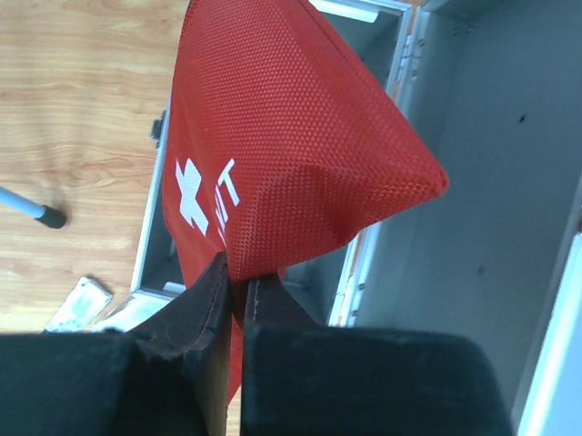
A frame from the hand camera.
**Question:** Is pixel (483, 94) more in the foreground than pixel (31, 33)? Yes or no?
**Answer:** Yes

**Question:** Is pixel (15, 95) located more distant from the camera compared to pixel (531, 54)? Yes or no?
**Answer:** Yes

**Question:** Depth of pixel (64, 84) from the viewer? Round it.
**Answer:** 37 cm

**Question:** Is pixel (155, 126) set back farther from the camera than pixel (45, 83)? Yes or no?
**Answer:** No

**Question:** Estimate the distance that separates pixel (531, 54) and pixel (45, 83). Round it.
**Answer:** 41 cm

